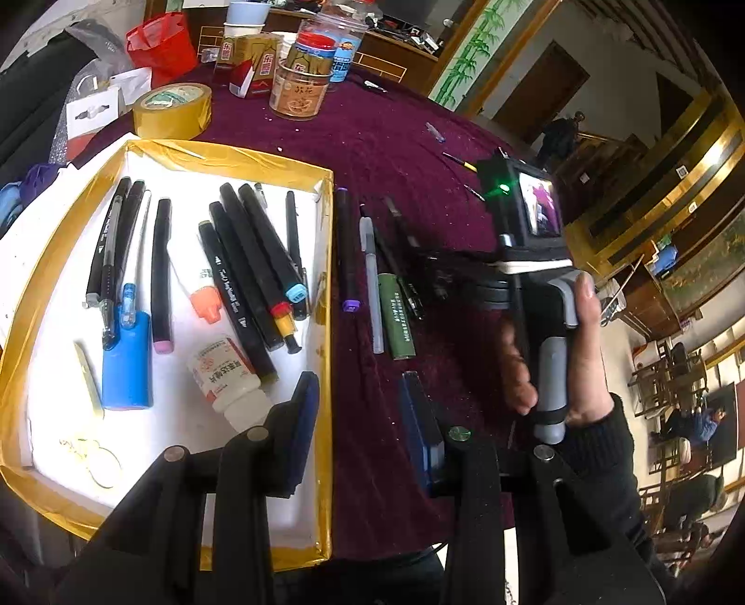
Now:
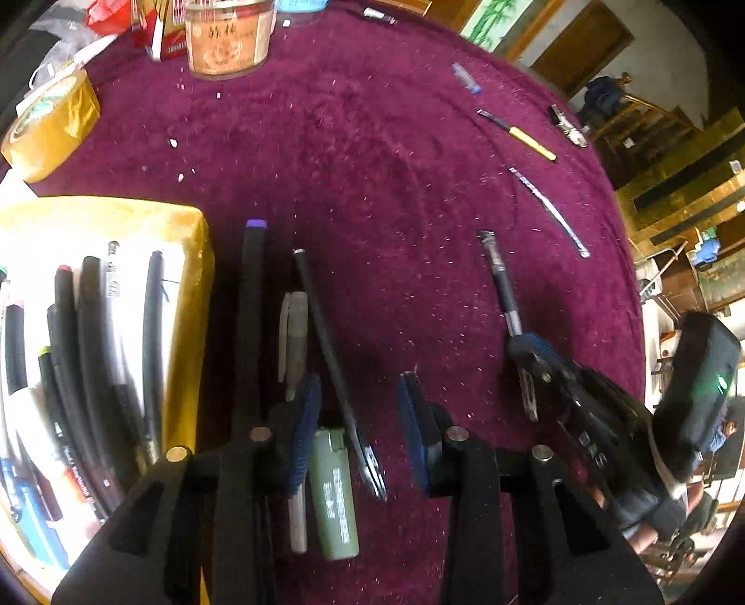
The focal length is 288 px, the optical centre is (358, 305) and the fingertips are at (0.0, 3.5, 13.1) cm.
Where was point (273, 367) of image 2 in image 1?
[358, 247]
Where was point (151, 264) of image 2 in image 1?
[288, 196]
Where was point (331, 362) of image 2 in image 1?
[386, 253]
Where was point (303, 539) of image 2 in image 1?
[380, 344]
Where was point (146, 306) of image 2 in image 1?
[287, 216]
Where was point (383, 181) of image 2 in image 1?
[395, 186]
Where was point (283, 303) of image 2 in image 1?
[360, 221]
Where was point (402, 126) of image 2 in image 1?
[400, 160]
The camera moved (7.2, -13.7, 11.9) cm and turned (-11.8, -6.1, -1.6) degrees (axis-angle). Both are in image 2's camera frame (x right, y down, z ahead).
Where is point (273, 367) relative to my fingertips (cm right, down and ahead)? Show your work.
Match in image 1: (358, 247)
Lens distortion: small
With the camera's turn undone = (358, 247) rotated by (11.8, 6.1, 1.6) degrees = (393, 181)
Shift in y = 181 - 367 = -186 px
Pixels from centre = 181 - 305 = -124 px
Depth = (focal length * move down - pixels from centre * move ahead) / shift = (288 * (-13.7) - (-124) * 11.9) / (-186) = (-3945.6 - (-1475.6)) / (-186) = -2470 / (-186) = 13.3 cm
Right of the camera ~ -4.1 cm
Down from the camera ~ 3.0 cm
Offset = (right, down, depth) - fingertips = (-4.1, 3.0, 13.3) - (0.0, 3.5, 13.1) = (-4.1, -0.5, 0.2) cm
If I closed now, would that point be between the fingertips? maybe
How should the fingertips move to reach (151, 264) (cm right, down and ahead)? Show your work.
Match in image 1: (288, 196)
Lens distortion: too large to triangulate
Depth ~ 12.3 cm
Right of the camera ~ -11.0 cm
Down from the camera ~ -2.2 cm
Offset = (right, down, depth) - fingertips = (-11.0, -2.2, 12.3) - (0.0, 3.5, 13.1) = (-11.0, -5.7, -0.8) cm
If I closed now, would that point be between the fingertips? no
